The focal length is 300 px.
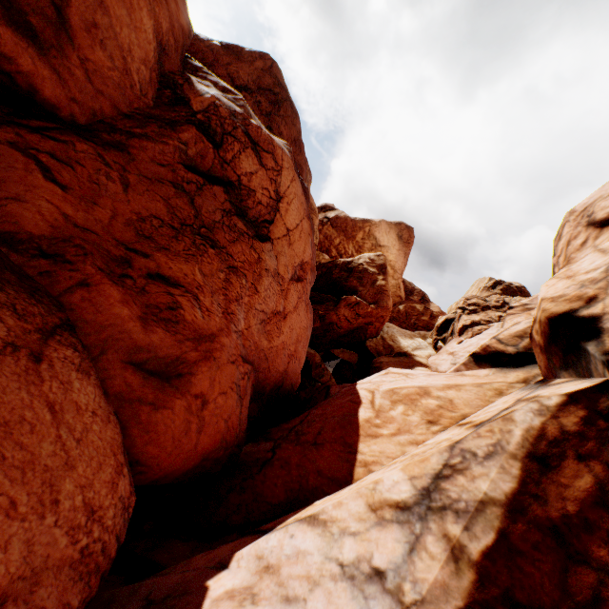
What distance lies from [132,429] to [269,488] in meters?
4.51

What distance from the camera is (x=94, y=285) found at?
238 inches

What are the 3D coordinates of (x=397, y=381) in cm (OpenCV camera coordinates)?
(363, 300, 1191)

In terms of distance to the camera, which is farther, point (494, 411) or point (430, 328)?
point (430, 328)

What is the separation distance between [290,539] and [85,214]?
8.20 m

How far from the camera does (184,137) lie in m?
12.0

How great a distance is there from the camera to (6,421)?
4090mm

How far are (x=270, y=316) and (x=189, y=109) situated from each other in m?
9.10

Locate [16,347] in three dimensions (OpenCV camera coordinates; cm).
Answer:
(-443, 67, 469)

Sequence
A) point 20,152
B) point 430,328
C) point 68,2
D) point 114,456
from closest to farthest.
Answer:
1. point 114,456
2. point 20,152
3. point 68,2
4. point 430,328

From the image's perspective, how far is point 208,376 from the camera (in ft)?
24.9

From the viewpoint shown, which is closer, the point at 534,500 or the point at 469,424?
the point at 534,500

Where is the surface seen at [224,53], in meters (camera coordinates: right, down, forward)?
(-8.49, -26.48, 32.16)

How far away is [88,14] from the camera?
9008 mm

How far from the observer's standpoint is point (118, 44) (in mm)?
9898

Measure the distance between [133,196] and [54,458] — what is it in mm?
7006

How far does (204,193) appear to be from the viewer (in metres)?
11.8

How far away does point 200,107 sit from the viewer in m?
12.9

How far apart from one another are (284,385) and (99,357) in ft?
33.3

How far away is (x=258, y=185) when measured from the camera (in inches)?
559

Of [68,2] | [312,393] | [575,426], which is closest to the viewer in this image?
[575,426]

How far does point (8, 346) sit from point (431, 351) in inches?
1434

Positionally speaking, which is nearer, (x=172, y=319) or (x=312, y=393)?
(x=172, y=319)
